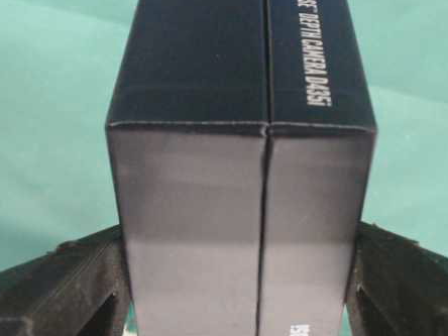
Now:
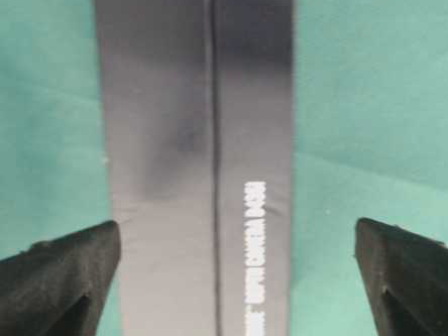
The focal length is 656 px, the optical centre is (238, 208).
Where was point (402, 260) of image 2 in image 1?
on the gripper
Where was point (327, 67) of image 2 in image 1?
hidden
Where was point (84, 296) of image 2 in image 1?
on the gripper
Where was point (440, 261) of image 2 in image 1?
on the gripper
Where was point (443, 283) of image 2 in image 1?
on the gripper
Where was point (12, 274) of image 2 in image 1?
on the gripper
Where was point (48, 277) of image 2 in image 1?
on the gripper
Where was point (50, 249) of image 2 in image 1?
on the gripper
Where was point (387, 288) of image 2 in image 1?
on the gripper
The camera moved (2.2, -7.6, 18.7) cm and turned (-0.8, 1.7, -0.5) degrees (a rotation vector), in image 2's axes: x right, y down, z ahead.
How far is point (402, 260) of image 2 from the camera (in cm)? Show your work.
In image 1: it moves with the camera, so can't triangulate
Depth by eye ≈ 12.3 cm
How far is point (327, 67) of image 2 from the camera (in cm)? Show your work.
In image 1: hidden, so can't triangulate
Depth by eye ≈ 25.8 cm
